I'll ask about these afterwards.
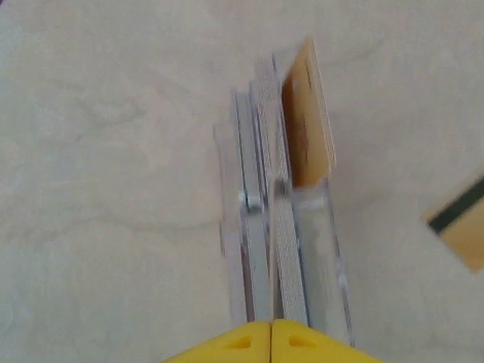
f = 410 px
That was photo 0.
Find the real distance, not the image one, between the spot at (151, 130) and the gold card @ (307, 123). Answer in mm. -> 219
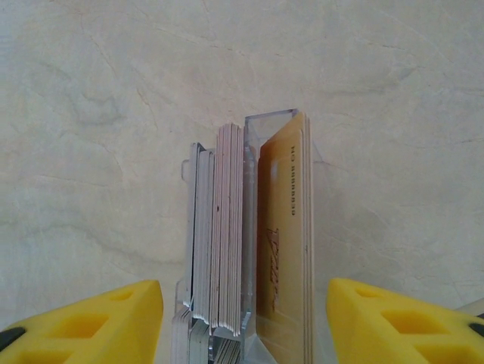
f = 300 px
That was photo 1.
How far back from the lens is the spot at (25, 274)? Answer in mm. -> 308
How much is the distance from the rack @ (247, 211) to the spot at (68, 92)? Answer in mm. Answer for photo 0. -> 324
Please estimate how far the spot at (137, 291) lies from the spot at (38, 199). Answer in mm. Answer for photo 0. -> 168
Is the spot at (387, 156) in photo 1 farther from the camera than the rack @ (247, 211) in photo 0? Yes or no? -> No
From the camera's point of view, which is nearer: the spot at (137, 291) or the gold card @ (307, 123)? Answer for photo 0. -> gold card @ (307, 123)
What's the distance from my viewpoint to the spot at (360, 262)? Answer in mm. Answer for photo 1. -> 192
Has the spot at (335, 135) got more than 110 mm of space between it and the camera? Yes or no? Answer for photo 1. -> Yes
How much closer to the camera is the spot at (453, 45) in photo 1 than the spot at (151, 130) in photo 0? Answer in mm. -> 228
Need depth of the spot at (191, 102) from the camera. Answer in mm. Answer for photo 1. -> 260
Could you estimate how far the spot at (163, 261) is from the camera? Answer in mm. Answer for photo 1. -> 248
